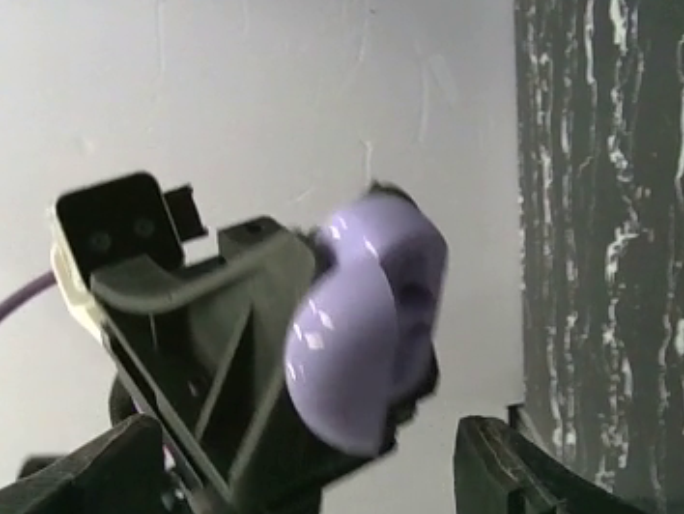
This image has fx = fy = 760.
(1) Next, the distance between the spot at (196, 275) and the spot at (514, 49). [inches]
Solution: 20.7 in
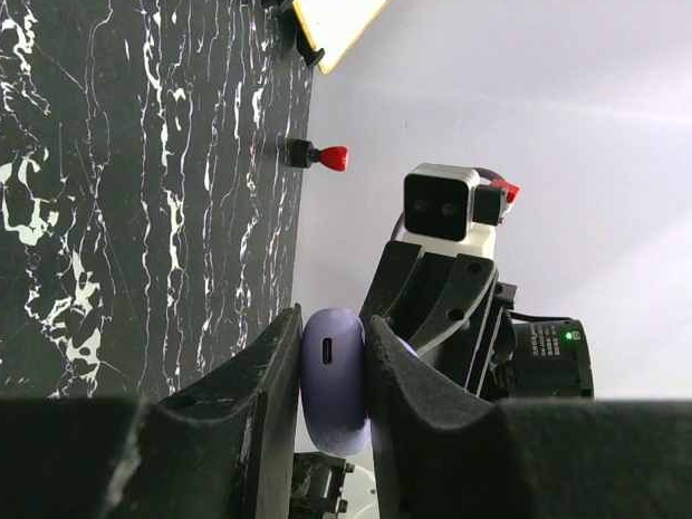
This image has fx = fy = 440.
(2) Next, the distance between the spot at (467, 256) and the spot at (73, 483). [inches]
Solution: 9.1 in
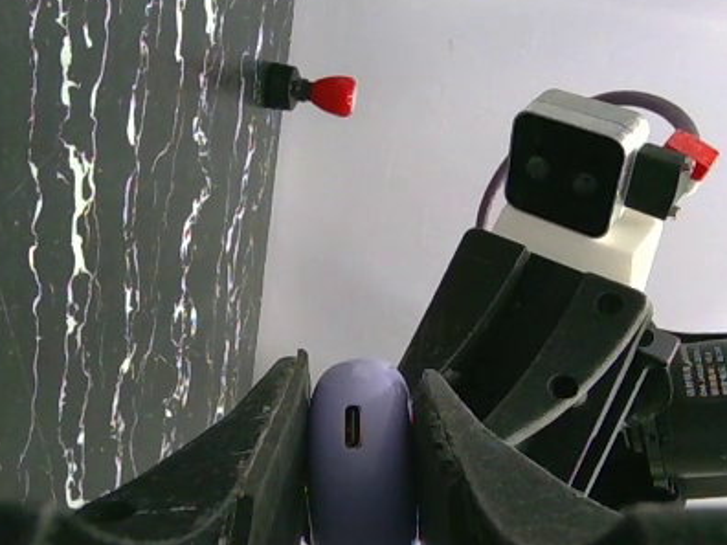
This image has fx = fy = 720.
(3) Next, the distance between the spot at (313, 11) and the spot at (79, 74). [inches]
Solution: 17.6 in
